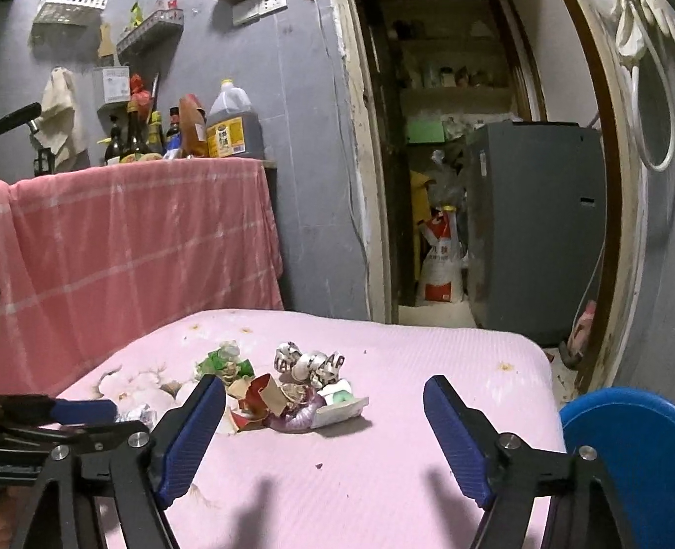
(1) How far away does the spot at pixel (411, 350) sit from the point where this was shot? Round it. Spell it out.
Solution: twenty-seven centimetres
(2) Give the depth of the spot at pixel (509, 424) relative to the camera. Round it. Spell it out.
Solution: fifteen centimetres
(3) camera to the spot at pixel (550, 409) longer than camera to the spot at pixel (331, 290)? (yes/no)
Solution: no
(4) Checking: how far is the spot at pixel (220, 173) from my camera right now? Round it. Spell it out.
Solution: fifty-two centimetres
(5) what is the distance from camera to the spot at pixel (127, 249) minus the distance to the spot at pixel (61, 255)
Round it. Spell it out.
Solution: ten centimetres
